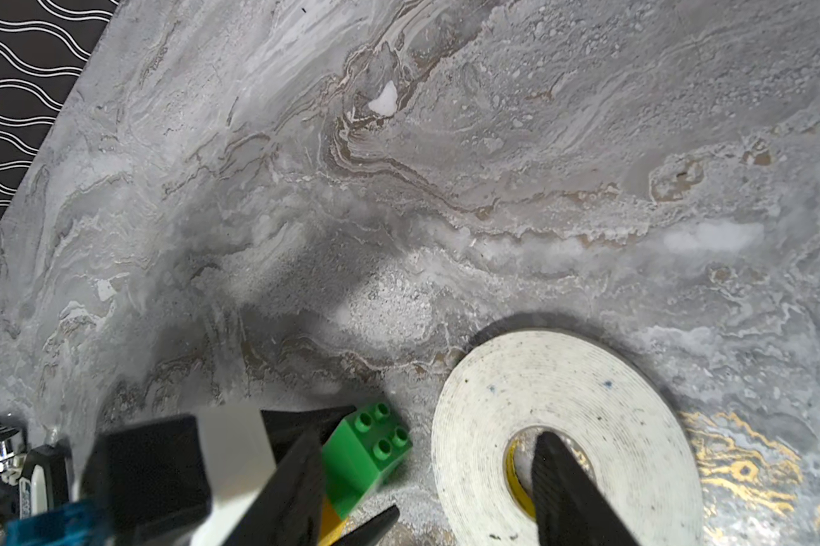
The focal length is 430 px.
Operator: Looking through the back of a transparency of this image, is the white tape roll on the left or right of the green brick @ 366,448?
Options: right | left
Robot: left
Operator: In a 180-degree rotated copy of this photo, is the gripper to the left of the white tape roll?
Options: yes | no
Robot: no
